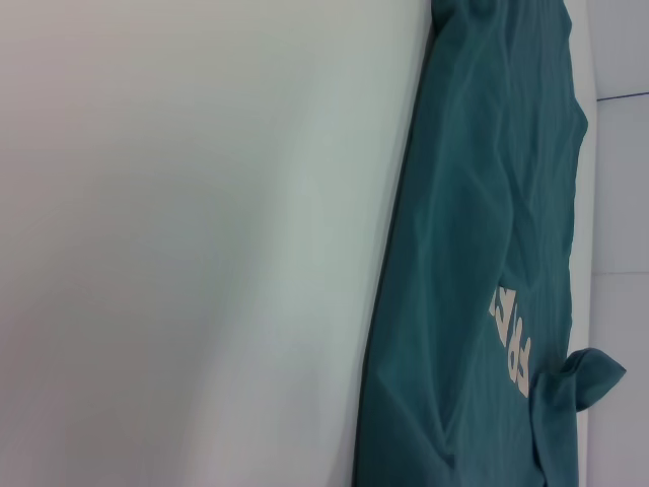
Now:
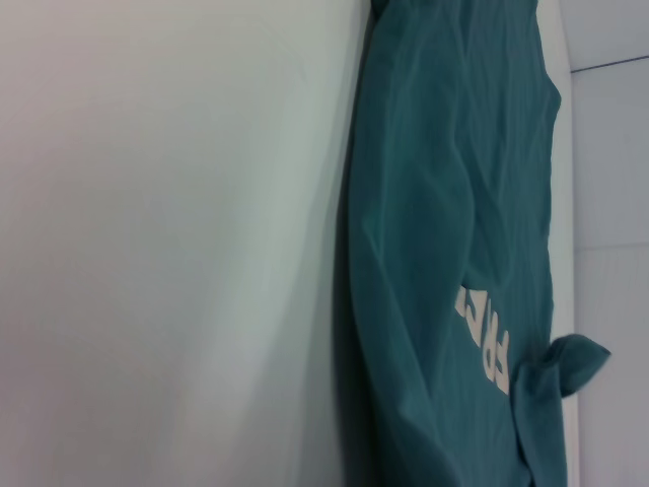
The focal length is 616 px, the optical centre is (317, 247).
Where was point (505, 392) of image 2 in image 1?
[525, 395]
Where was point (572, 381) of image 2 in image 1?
[587, 395]
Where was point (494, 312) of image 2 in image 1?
[519, 318]
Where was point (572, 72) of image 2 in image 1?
[598, 100]
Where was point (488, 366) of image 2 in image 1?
[511, 368]
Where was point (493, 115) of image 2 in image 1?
[527, 131]
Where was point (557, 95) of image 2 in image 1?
[584, 120]
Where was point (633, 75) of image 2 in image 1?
out of view
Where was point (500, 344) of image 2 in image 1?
[523, 349]
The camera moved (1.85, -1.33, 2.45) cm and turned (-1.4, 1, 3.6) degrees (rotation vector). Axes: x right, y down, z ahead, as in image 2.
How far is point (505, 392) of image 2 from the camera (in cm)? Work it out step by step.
Match in image 1: (525, 395)
Lens distortion: small
Without the rotation = (525, 395) rotated by (1.4, -1, -3.6) degrees = (520, 366)
Disparity in y = 366 − 392 = -26 px
Pixels from centre = 366 − 247 = 119 px
Depth = (focal length × move down − pixels from centre × move ahead) / disparity = (616 × (-1.33) − 119 × 2.45) / (-26) = (-819.28 − 291.55) / (-26) = -1110.83 / (-26) = 42.7 cm
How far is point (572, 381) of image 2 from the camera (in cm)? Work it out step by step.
Match in image 1: (587, 395)
Lens distortion: small
Without the rotation = (587, 395) rotated by (1.4, -1, -3.6) degrees = (581, 361)
Disparity in y = 361 − 381 = -20 px
Pixels from centre = 361 − 247 = 114 px
Depth = (focal length × move down − pixels from centre × move ahead) / disparity = (616 × (-1.33) − 114 × 2.45) / (-20) = (-819.28 − 279.3) / (-20) = -1098.58 / (-20) = 54.9 cm
